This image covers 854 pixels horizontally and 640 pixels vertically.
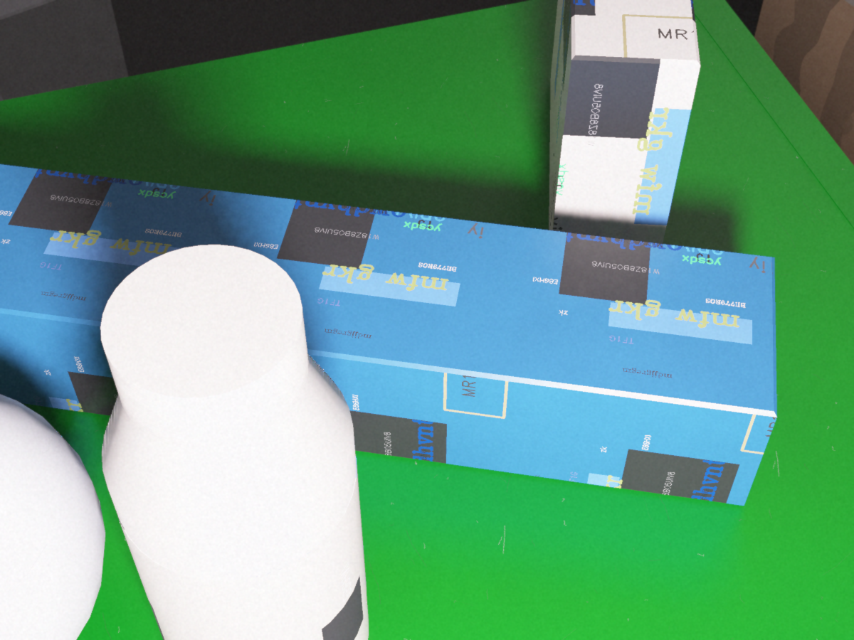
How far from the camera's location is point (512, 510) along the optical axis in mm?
284

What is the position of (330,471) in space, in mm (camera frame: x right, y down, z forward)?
(-16, 25, 202)

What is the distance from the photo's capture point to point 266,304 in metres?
0.187

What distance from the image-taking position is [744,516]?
0.283m

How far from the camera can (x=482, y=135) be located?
1.205 ft

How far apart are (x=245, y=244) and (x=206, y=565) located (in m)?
0.105

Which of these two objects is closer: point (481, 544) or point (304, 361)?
point (304, 361)

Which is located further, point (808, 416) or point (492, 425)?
point (808, 416)

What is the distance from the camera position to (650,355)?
267 mm

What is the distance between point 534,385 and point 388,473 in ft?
0.156

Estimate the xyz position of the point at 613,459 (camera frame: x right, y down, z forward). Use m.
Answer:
(0.042, 0.032, 0.279)

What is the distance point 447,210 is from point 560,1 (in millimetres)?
67

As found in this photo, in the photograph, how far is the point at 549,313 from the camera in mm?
275

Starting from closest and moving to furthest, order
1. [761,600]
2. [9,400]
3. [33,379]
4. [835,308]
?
[9,400] → [761,600] → [33,379] → [835,308]

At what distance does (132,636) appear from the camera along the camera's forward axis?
0.265m

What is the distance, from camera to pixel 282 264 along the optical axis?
28.4 cm

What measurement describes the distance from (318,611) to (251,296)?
68mm
